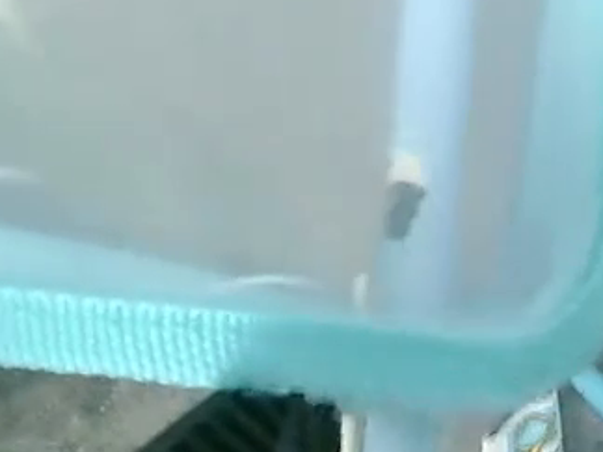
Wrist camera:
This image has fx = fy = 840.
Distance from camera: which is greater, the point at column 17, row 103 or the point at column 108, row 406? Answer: The point at column 108, row 406
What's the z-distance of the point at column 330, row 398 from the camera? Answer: 0.117 m
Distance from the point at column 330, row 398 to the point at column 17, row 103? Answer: 0.113 m
